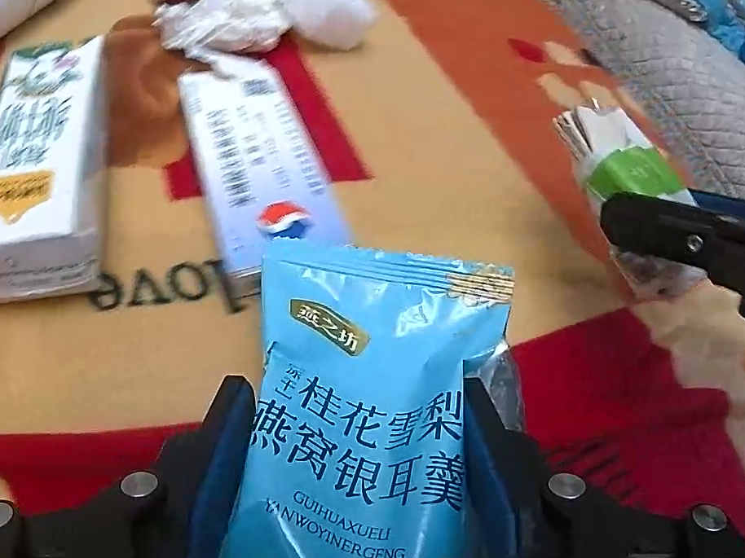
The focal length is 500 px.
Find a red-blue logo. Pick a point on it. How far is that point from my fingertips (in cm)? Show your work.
Where the fingertips would meet: pixel (351, 401), depth: about 13.1 cm
Red-blue logo: pixel (284, 218), depth: about 17.6 cm
Ahead = object depth - fingertip depth = 17.6 - 13.1 = 4.5 cm
Right of the fingertips: about -2.4 cm
Down from the fingertips: about -5.3 cm
Straight-line distance = sqrt(ahead^2 + right^2 + down^2) = sqrt(4.5^2 + (-2.4)^2 + (-5.3)^2) = 7.4 cm
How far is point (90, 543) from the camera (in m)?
0.06
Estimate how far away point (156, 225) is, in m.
0.18
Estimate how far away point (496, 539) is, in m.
0.08
